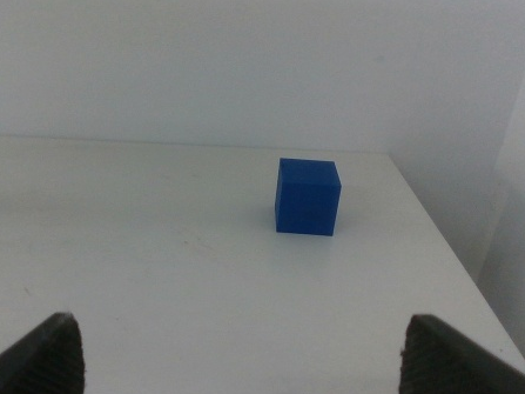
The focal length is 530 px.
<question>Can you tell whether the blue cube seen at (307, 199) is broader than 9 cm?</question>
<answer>no</answer>
